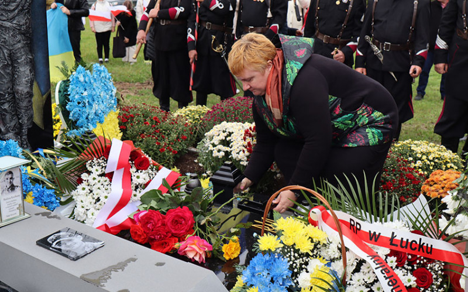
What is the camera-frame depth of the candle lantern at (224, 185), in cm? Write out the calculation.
Edges: (225, 162), (225, 202)
True size parallel to the image plane ~ 25.4 cm
Apparent size = 202 - 162 = 40 px
Focal length ~ 440 px
Distance = focal length * true size / apparent size = 440 * 25.4 / 40 = 279.4 cm
